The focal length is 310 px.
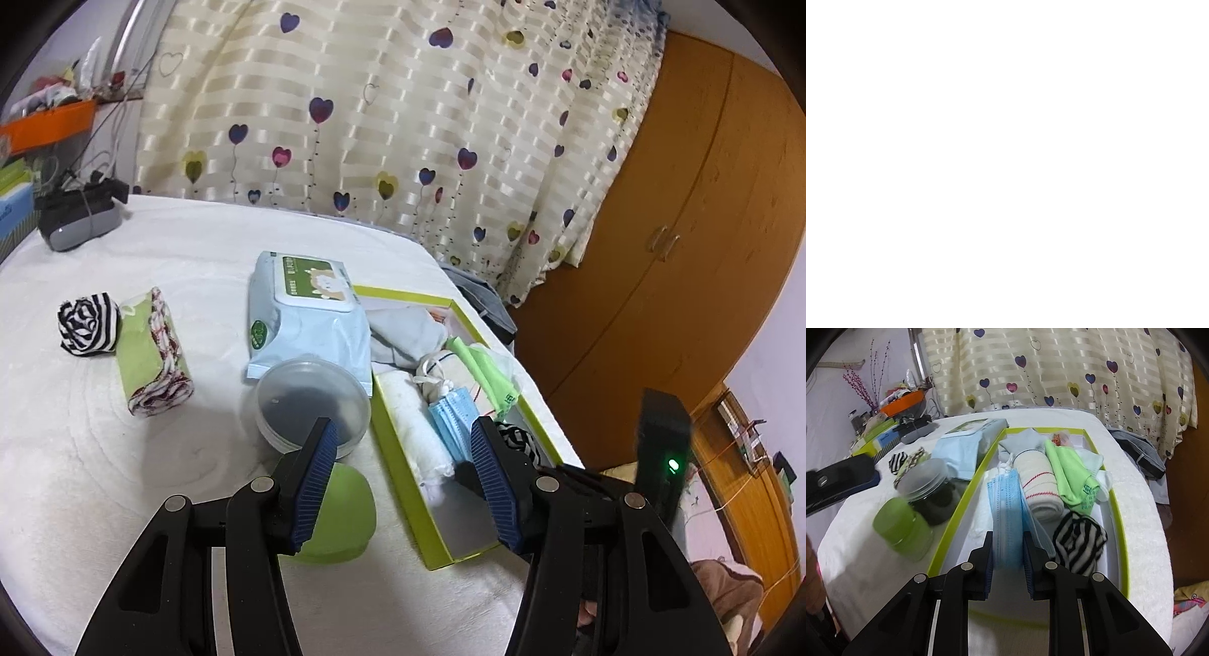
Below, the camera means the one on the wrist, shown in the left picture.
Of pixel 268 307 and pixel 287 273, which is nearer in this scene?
pixel 268 307

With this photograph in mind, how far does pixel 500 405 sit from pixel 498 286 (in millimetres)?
919

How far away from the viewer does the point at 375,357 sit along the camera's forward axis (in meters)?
0.28

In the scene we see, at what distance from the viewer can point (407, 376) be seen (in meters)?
0.26

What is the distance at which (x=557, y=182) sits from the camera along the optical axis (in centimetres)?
80.9

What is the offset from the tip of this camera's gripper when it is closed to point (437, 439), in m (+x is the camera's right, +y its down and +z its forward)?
(0.027, 0.039, 0.099)

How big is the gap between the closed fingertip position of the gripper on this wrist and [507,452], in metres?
0.05

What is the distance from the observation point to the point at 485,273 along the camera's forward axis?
103.4 centimetres

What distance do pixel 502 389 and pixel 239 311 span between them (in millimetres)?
268

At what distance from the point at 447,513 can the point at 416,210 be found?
0.74 metres

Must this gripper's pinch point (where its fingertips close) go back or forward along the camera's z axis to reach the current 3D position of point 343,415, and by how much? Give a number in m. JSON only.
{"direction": "forward", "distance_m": 0.047}

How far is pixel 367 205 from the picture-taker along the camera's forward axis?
738 mm

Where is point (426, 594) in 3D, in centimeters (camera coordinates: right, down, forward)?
(1.6, 16.4, 15.4)

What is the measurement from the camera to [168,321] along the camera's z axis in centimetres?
19.7

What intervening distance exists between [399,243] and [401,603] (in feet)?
1.83

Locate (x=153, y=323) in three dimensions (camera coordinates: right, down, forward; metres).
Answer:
(-0.191, -0.016, 0.182)

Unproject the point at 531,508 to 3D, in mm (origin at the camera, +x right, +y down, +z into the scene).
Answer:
(34, 44, 69)

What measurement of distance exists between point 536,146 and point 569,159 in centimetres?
13.3

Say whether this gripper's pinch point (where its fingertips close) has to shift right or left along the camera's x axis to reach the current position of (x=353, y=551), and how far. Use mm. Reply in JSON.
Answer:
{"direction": "left", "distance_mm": 23}

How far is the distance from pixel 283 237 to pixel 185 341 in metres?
0.26

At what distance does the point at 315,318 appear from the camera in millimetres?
219

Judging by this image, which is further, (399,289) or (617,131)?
(617,131)

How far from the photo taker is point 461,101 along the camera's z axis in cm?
56.8

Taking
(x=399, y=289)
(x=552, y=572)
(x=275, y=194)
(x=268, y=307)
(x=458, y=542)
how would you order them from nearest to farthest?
1. (x=552, y=572)
2. (x=458, y=542)
3. (x=268, y=307)
4. (x=399, y=289)
5. (x=275, y=194)

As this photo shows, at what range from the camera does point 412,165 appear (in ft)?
2.25

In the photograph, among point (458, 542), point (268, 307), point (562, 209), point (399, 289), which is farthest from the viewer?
point (562, 209)

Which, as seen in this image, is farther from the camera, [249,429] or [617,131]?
[617,131]
